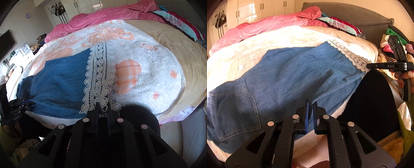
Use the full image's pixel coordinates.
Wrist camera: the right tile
Input: which of the spot at (299,83) and the pink quilt seen at (269,25) does the camera see from farther away
Output: The pink quilt seen at (269,25).
Input: Is the spot at (273,37) at a shallower depth than the spot at (272,28)? Answer yes or no.
Output: Yes.
Input: If I drew a straight line from the pink quilt seen at (269,25) to the spot at (299,83), how long would it be?
Output: 32.6 in.
Input: Report the depth difference of the spot at (323,39) with respect to the spot at (326,60).
Output: 7.2 in.
Input: Under 10 in from the camera, the spot at (363,95)? Answer yes or no.
Output: Yes.
Input: What distance separates the spot at (275,56) from the camera?
Output: 8.0 in.
